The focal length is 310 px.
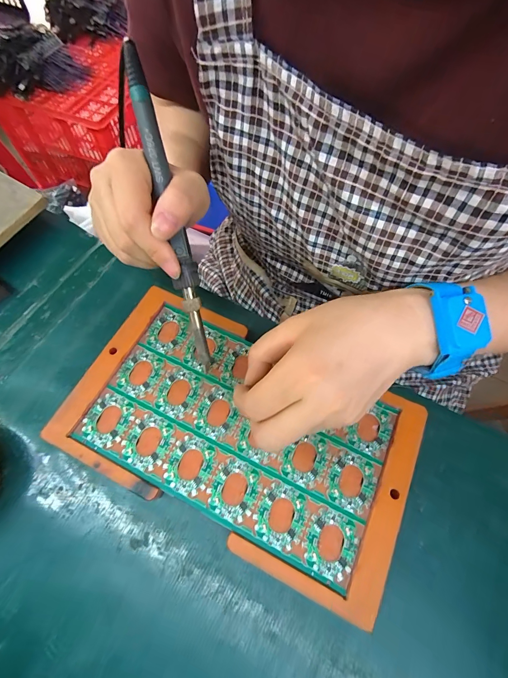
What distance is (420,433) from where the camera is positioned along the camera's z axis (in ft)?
0.716

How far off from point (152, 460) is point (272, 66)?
9.70 inches

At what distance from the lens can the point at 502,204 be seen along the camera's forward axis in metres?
0.137

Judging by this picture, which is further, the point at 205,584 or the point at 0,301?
the point at 0,301

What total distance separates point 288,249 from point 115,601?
0.880 ft

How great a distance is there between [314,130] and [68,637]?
319 millimetres

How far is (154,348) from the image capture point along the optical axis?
245mm

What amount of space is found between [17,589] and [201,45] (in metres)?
0.336

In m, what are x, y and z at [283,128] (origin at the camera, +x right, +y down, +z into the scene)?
(0.018, -0.128, 0.185)

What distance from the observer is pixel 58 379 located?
24.3 centimetres

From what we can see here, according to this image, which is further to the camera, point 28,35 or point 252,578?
point 28,35

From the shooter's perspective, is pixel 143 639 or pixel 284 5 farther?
pixel 143 639

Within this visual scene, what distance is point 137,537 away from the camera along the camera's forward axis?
0.661ft

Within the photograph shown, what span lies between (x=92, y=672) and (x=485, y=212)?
0.319 meters

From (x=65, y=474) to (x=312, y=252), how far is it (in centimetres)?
23.8

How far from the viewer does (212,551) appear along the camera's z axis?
199 millimetres

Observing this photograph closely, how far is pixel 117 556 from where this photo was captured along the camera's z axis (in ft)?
0.644

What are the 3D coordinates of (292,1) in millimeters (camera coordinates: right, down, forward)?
(19, -165, 150)

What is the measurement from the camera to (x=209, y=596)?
7.46 inches

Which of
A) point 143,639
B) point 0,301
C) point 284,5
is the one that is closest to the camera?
point 284,5

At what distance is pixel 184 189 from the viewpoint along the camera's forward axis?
7.21 inches

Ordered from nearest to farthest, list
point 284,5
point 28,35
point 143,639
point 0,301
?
point 284,5 < point 143,639 < point 0,301 < point 28,35

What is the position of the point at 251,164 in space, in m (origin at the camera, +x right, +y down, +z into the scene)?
(-0.002, -0.121, 0.212)
